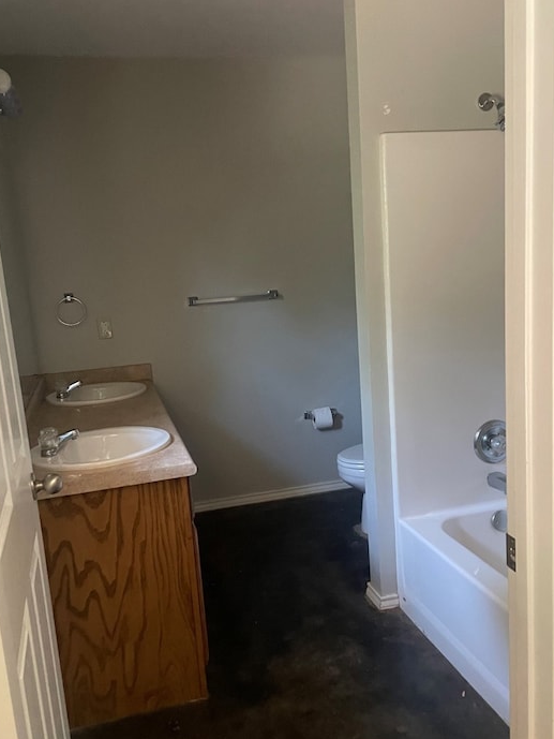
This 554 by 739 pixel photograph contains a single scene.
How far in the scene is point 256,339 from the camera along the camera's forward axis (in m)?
3.67

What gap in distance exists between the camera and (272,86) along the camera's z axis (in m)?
3.51

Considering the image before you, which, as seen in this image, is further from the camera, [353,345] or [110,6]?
[353,345]

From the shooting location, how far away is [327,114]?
361 centimetres

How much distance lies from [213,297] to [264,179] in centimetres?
66

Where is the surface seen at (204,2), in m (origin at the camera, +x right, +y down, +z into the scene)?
(-0.28, -1.41, 2.70)

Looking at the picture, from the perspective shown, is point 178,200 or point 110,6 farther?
point 178,200

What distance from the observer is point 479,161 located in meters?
2.39

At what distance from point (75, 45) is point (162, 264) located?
3.37ft

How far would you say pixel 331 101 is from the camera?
3599 millimetres

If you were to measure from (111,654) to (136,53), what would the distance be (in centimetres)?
265

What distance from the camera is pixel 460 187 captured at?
2388 mm

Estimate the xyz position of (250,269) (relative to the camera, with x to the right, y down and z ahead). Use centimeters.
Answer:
(-14, -52, 362)

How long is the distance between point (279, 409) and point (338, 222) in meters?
1.06

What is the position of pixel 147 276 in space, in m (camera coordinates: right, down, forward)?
(-0.66, -0.47, 3.50)

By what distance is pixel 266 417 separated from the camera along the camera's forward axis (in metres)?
3.74

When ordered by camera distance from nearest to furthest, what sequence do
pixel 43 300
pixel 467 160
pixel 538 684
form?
1. pixel 538 684
2. pixel 467 160
3. pixel 43 300

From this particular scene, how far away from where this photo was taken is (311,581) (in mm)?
2800

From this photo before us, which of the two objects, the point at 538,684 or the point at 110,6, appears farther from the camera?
the point at 110,6

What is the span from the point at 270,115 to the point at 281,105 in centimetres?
7

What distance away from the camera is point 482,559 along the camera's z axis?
7.70ft

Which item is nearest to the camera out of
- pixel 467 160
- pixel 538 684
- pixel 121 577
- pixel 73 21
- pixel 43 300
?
pixel 538 684

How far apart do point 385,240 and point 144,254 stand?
154 centimetres
